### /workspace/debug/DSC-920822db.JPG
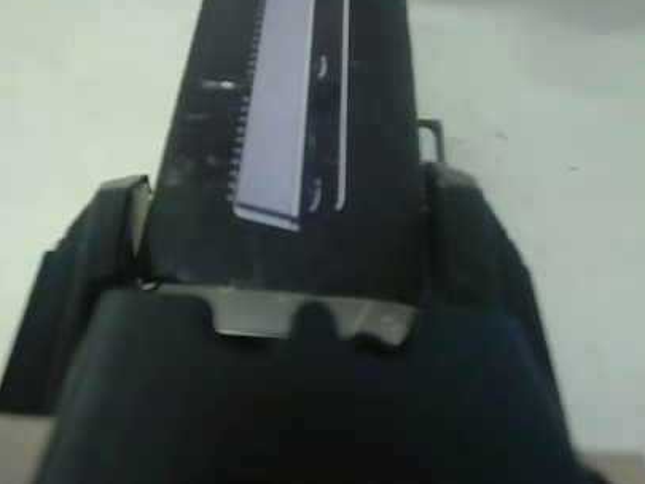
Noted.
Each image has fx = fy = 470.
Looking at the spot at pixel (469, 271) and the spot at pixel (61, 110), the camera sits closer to the spot at pixel (469, 271).
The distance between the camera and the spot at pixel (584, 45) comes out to 237 mm.
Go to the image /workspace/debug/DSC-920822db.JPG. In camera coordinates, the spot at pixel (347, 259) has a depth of 93 mm.
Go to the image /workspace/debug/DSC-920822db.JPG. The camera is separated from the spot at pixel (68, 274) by 72 mm.
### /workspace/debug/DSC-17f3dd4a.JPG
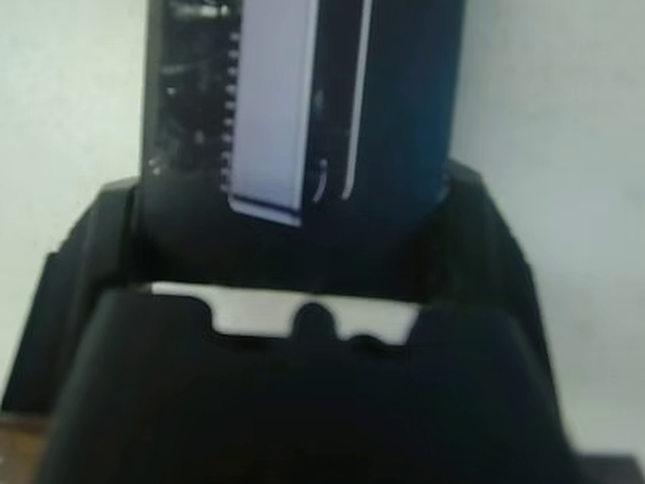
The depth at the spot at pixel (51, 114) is 115 mm.
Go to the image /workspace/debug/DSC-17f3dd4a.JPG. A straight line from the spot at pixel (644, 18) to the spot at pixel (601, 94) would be 21 mm long.
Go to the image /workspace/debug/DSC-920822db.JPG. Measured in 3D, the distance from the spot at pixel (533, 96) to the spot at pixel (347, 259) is 178 mm.
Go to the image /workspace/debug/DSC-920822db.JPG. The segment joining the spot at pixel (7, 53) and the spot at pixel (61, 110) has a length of 48 mm.
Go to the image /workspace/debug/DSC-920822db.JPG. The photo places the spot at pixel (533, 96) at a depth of 226 mm.
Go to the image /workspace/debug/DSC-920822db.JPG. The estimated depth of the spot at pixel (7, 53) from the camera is 213 mm.
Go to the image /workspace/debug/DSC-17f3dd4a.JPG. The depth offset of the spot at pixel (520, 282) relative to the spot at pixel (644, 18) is -36 mm.
